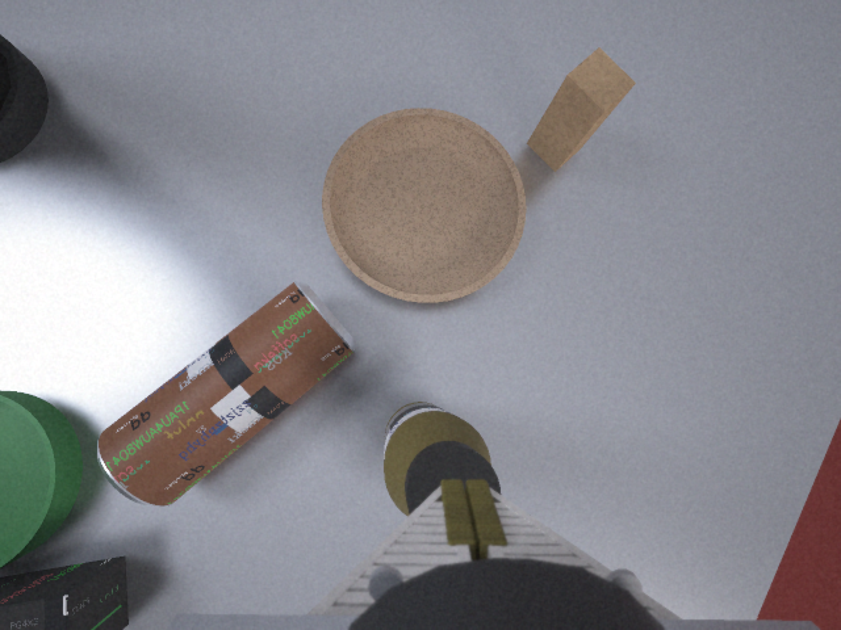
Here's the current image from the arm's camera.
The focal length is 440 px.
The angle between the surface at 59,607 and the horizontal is 3 deg.
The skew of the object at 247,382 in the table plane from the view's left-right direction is 41 deg.
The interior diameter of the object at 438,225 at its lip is 4.8 in.
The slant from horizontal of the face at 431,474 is 0 deg.
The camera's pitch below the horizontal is 80 deg.
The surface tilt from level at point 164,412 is 18 deg.
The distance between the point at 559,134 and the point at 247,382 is 9.3 in.
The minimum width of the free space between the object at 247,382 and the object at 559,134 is 7.1 in.
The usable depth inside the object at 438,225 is 0.5 in.
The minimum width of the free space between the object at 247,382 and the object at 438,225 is 1.0 in.
